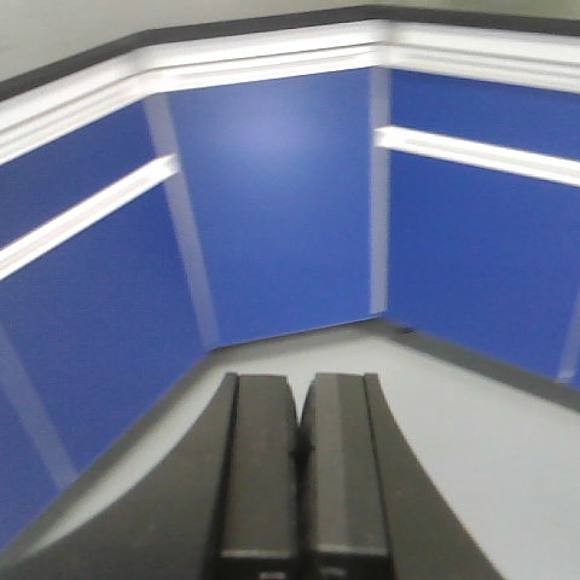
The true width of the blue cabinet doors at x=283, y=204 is 33.7 centimeters.
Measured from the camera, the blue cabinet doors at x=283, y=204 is 110.8 centimeters away.
